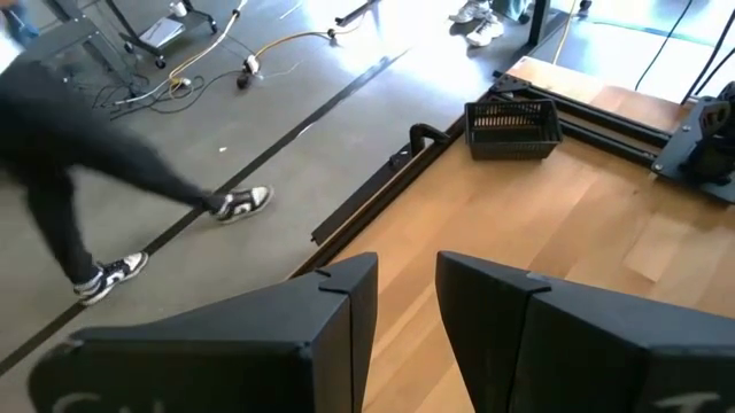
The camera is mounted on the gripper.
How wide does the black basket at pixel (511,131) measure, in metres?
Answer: About 0.165 m.
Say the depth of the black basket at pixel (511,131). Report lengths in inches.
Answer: About 28.2 in.
